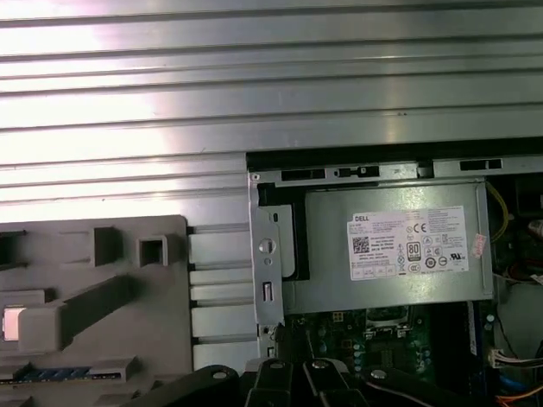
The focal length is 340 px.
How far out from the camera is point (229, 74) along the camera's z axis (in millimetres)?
380

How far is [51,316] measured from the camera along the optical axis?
0.221 meters

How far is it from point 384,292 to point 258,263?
0.084 meters

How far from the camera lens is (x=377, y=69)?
0.385 meters

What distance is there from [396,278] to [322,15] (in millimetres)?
310

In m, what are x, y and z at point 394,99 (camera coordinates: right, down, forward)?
(0.139, -0.117, 0.384)

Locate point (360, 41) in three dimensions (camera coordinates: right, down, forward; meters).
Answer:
(0.100, -0.183, 0.385)

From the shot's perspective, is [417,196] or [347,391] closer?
[347,391]

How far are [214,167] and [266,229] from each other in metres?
0.191

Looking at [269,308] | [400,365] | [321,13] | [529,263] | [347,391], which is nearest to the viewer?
[347,391]

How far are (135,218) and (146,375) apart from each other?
167mm

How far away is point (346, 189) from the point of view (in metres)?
0.217

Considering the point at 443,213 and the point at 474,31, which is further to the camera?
the point at 474,31

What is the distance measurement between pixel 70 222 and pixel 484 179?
0.382m

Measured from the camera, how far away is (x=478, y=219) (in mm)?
220

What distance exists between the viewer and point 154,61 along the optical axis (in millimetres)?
378

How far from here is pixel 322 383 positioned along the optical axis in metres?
0.099

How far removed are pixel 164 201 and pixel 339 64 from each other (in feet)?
0.813

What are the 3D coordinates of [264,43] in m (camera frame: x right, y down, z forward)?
(-0.008, -0.179, 0.382)

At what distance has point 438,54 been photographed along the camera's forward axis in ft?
1.271

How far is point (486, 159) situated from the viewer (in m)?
0.212

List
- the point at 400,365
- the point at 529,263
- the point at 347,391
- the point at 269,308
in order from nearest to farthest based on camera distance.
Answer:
1. the point at 347,391
2. the point at 269,308
3. the point at 529,263
4. the point at 400,365
